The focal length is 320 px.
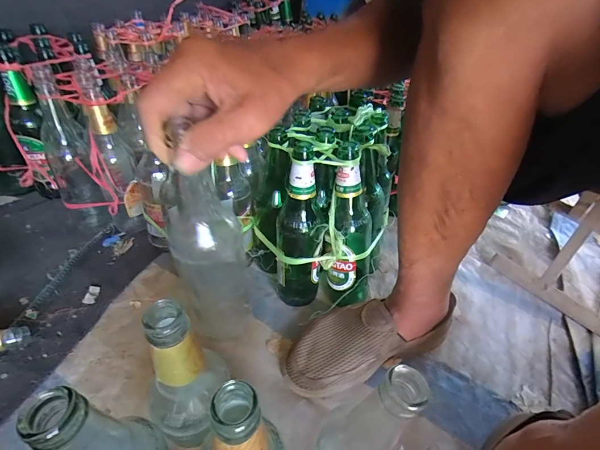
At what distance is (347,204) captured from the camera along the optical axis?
44.6 cm

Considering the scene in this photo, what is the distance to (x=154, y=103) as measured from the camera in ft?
0.73

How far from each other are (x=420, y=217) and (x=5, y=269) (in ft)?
2.19

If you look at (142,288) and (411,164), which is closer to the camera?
(411,164)

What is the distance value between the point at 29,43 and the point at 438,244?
916 mm

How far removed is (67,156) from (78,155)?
0.057 ft

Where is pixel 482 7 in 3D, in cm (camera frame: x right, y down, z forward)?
(11.3, -13.4, 19.8)

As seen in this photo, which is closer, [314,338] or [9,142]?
[314,338]

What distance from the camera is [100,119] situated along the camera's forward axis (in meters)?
0.53

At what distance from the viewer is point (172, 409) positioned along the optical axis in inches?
9.78

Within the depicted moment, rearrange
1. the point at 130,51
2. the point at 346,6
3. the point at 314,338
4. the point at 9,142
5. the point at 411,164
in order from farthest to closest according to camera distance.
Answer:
the point at 346,6 > the point at 130,51 > the point at 9,142 > the point at 314,338 > the point at 411,164

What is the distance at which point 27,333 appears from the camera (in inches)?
17.63

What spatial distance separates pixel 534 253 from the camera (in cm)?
72.2

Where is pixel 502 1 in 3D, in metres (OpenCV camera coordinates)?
(0.122, -0.135, 0.194)

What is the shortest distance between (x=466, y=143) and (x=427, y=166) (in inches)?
1.64

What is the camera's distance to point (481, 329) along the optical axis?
1.747ft

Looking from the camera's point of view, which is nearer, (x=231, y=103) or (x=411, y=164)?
(x=231, y=103)

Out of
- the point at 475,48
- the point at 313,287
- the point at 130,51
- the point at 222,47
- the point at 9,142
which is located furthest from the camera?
the point at 130,51

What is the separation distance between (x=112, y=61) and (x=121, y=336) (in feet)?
1.67

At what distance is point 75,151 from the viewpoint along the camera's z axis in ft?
1.82

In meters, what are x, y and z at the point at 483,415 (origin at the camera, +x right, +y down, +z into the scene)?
(0.246, 0.255, 0.431)

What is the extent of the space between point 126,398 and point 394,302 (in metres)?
0.37

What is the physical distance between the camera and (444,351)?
0.49m
